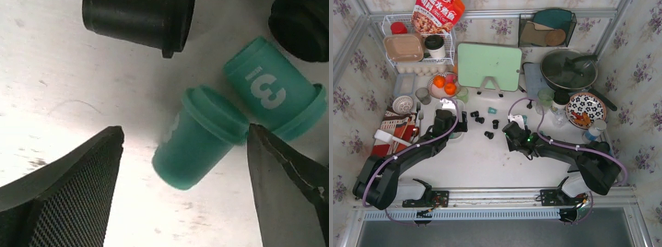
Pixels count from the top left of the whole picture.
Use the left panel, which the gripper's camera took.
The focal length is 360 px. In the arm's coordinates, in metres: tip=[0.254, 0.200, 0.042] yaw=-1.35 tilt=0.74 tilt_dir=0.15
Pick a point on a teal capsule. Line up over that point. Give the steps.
Teal capsule: pixel (193, 151)
Going straight down, the gripper lands at: (170, 126)
Offset right in the image ≈ 0.010 m
Offset up in the image ≈ -0.009 m
Image right, in the arm's axes = (cos(yaw), sin(yaw)) = (cos(-1.35), sin(-1.35)) = (0.219, -0.976)
Image up, in the arm's axes = (-sin(yaw), cos(yaw)) = (0.976, 0.219)
Move = offset right * image right + offset up * image up = 0.010 * (0.219, -0.976) + (-0.009) * (0.976, 0.219) = (-0.007, -0.012) m
Goal = tip + move = (0.254, 0.200) + (-0.007, -0.012) = (0.247, 0.188) m
Distance to move = sqrt((-0.007)^2 + (-0.012)^2) = 0.014 m
Lined up before the move (within 0.02 m)? 0.014 < 0.02, so yes
